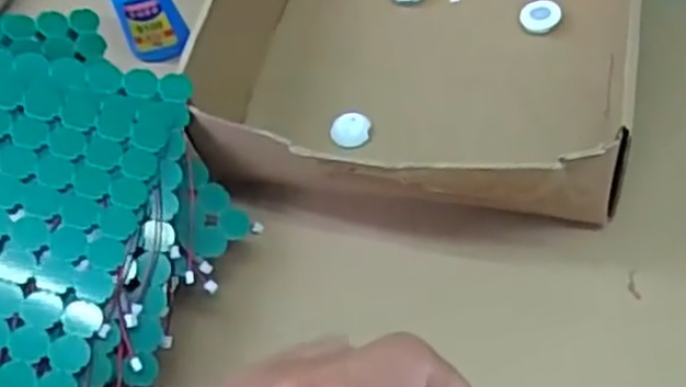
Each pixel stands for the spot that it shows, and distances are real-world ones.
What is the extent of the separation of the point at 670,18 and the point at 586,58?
0.168 ft

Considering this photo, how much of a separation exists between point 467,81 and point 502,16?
0.167 ft

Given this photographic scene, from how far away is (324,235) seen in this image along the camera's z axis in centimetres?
41.2

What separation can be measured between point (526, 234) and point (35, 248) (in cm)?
22.0

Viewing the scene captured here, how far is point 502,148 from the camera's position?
1.337 ft

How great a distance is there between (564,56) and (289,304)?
19.8 cm

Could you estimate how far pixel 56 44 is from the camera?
41.8cm

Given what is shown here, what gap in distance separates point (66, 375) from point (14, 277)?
0.143 feet

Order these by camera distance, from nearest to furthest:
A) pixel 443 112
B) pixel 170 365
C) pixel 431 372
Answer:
pixel 431 372, pixel 170 365, pixel 443 112

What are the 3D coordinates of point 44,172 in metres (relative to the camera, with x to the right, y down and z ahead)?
(-0.122, -0.008, 0.347)

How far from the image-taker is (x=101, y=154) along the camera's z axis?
355 mm

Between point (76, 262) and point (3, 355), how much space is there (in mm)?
43

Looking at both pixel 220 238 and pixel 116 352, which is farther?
pixel 220 238

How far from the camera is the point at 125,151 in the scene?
0.358m

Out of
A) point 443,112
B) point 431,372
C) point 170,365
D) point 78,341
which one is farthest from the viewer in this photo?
point 443,112

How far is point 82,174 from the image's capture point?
1.147 feet

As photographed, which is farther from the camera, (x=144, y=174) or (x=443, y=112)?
(x=443, y=112)

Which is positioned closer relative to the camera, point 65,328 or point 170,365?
point 65,328

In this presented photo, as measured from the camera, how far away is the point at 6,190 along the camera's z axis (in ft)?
1.122

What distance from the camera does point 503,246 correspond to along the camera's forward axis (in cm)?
39.5

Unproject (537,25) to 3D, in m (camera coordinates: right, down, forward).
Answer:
(0.109, -0.094, 0.451)

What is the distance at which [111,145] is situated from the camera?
35.7cm

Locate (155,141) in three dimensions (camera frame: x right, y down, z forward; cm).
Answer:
(-8.1, -2.2, 36.3)
